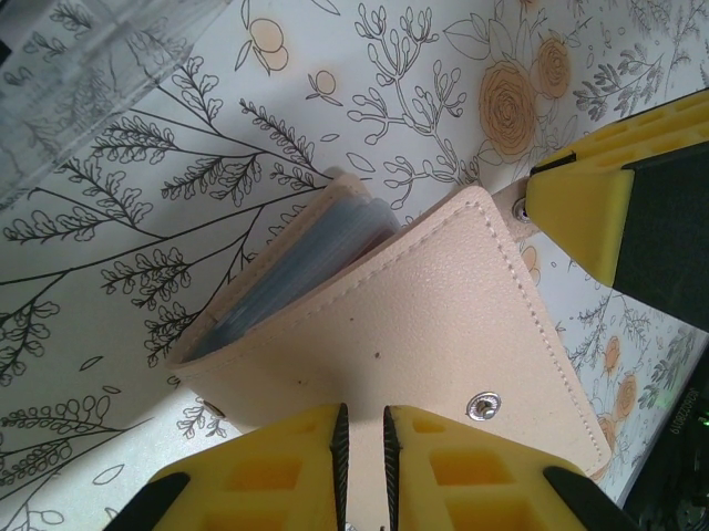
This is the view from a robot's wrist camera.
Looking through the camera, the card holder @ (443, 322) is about 0.095 m away.
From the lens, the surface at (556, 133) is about 0.201 m away.
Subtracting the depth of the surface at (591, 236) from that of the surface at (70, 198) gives -0.032 m.
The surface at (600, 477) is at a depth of 0.253 m.
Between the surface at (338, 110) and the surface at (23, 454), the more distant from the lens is the surface at (338, 110).
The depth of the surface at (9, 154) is 0.085 m.
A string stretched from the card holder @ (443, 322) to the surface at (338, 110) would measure 0.073 m.
